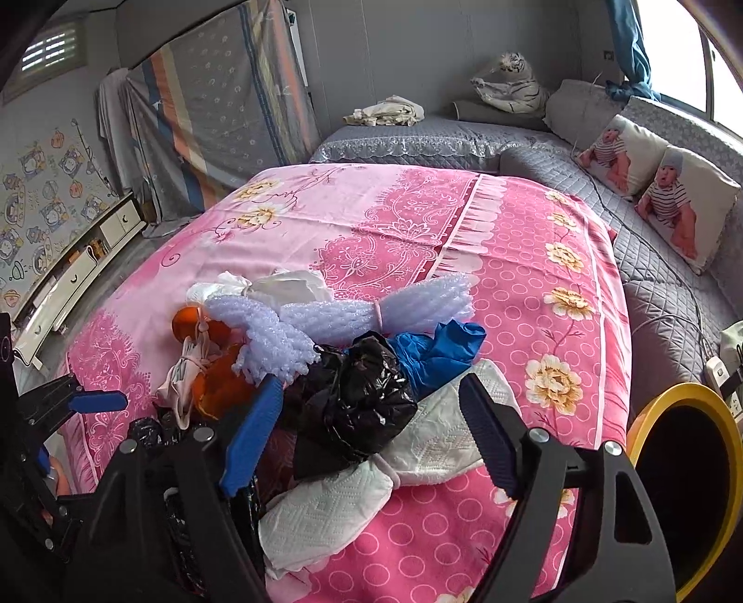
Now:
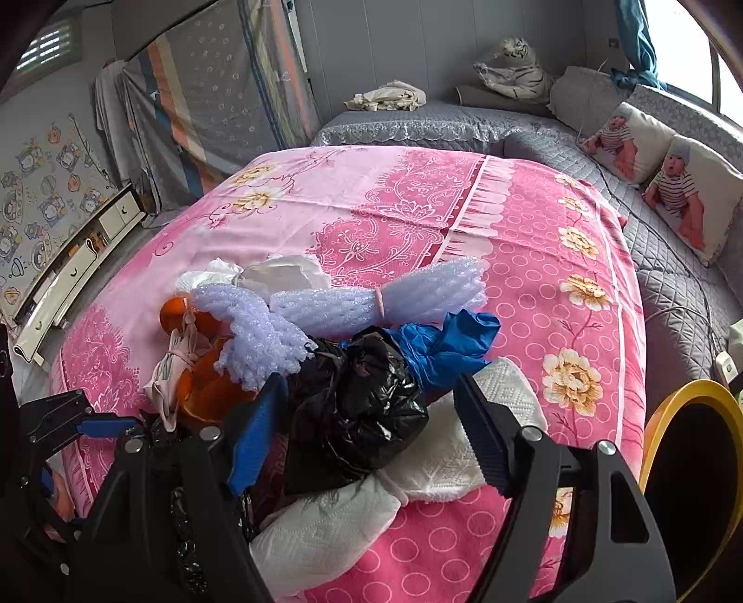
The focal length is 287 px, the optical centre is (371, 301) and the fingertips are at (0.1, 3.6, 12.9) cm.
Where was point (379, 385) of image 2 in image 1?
[375, 377]
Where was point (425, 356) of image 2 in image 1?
[418, 361]
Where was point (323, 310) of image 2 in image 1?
[327, 320]
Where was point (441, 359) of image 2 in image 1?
[433, 363]
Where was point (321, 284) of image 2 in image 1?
[324, 297]
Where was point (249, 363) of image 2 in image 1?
[264, 365]
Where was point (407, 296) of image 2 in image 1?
[403, 308]
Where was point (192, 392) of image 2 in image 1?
[206, 393]
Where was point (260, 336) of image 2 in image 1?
[275, 341]
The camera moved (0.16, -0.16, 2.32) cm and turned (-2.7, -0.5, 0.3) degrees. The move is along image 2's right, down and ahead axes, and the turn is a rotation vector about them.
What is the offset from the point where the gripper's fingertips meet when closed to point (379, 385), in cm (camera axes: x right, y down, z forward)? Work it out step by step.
In image 1: (375, 377)
Lens distortion: small
Without the rotation = (375, 377) rotated by (2.7, 0.5, -0.3) degrees = (378, 363)
Shift in y = 363 - 385 = -22 px
Pixels from centre = 363 - 301 = 62 px
Depth = (focal length * move down - pixels from centre * move ahead) / shift = (287 * (-0.16) - 62 * 2.32) / (-22) = (-45.92 - 143.84) / (-22) = -189.76 / (-22) = 8.6 cm
Right of the camera = (x - centre x) * depth / focal length = (379 - 371) * 8.6 / 287 = 0.2 cm
Down from the camera = (y - centre y) * depth / focal length = (385 - 301) * 8.6 / 287 = 2.5 cm
Offset = (right, down, depth) - fingertips = (0.2, 2.5, 8.6) - (0.1, 3.6, 12.9) = (0.1, -1.1, -4.3) cm
Would closing now pinch that exact spot? no
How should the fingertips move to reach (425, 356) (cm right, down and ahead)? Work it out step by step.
In image 1: (418, 361)
Lens distortion: small
Without the rotation = (418, 361) rotated by (2.7, 0.5, -0.3) degrees = (420, 347)
Shift in y = 347 - 356 = -9 px, too small to triangulate
Depth by eye ≈ 16.5 cm
Right of the camera ≈ 3.2 cm
Down from the camera ≈ 3.3 cm
Offset = (right, down, depth) - fingertips = (3.2, 3.3, 16.5) - (0.1, 3.6, 12.9) = (3.1, -0.3, 3.6) cm
Would closing now pinch that exact spot? no
